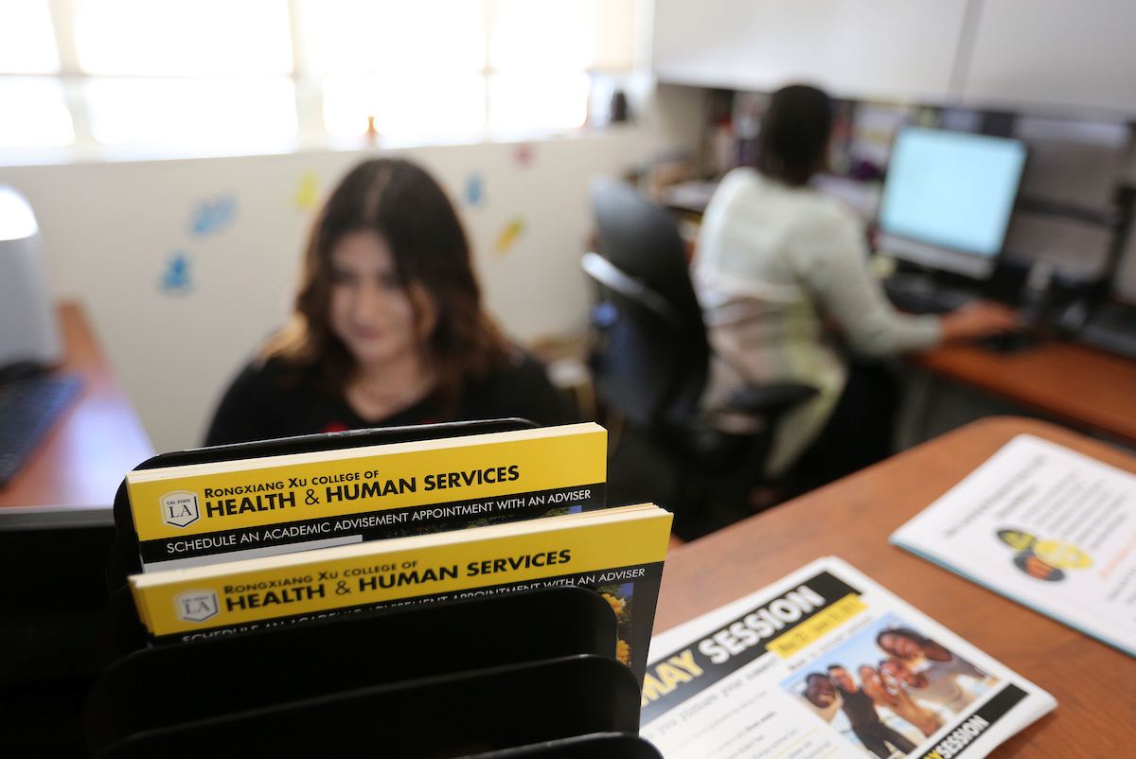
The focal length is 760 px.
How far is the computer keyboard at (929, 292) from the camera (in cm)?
215.2
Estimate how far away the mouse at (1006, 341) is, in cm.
183.0
